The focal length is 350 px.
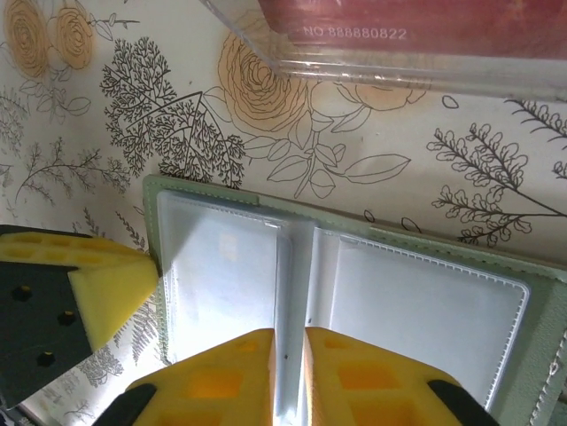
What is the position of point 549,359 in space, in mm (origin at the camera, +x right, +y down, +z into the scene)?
(71, 40, 92)

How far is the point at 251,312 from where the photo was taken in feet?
0.45

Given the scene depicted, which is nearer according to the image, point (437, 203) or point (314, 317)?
point (437, 203)

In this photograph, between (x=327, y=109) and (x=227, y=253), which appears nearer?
(x=327, y=109)

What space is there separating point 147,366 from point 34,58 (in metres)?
0.18

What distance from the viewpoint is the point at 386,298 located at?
4.34 inches

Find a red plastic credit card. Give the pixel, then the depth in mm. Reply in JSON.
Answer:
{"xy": [416, 27], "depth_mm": 90}

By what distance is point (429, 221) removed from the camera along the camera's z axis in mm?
104

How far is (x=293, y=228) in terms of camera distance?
0.12 metres

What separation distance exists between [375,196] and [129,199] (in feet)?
0.40

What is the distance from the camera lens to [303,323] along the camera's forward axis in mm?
128

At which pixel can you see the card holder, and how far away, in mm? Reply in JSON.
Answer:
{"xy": [416, 302], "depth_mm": 105}

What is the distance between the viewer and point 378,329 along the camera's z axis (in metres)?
0.12

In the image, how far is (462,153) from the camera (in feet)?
0.31

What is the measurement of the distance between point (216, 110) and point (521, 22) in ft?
0.31

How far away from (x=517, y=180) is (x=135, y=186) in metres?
0.15

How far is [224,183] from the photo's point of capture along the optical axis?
0.14 m

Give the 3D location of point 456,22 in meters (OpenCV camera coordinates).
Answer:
(0.042, -0.047, 0.085)

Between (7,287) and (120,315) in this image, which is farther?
(120,315)
